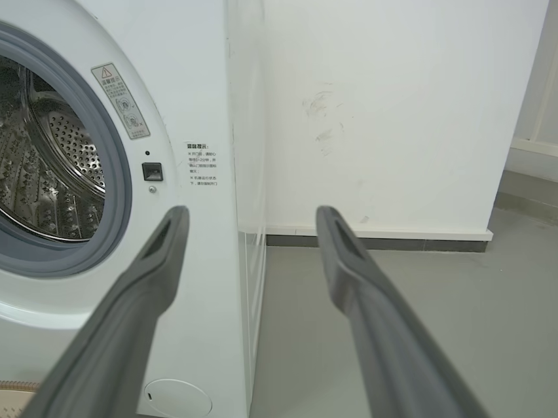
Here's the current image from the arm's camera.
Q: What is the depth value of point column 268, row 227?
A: It's roughly 1.085 meters from the lens.
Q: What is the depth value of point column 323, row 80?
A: It's roughly 0.881 meters from the lens.
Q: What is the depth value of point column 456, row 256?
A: It's roughly 1.061 meters from the lens.
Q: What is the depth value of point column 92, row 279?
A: It's roughly 0.449 meters from the lens.
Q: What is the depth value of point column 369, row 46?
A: It's roughly 0.839 meters from the lens.
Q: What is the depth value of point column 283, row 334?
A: It's roughly 0.775 meters from the lens.
